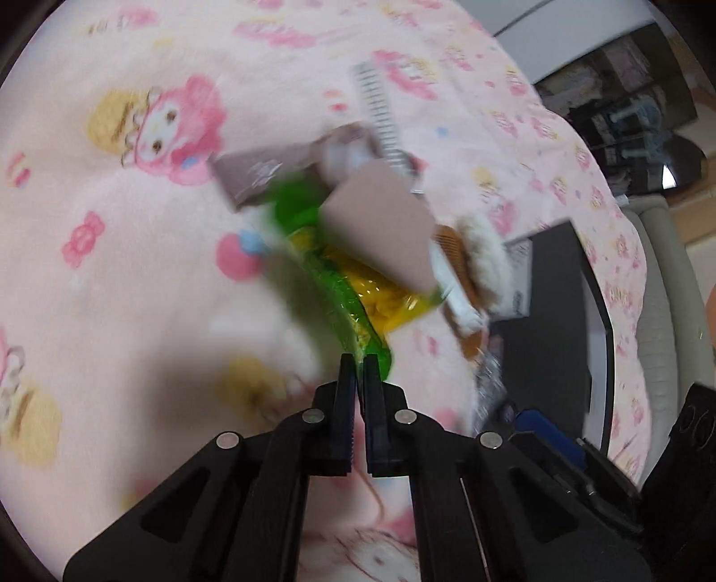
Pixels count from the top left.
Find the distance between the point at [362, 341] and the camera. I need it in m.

0.121 meters

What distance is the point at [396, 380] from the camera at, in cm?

16.4 centimeters

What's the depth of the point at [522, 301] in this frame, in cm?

23.5 centimeters

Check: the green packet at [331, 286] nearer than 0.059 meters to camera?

no

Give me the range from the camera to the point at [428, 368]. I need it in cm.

18.2 centimeters

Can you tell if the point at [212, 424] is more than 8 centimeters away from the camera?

yes

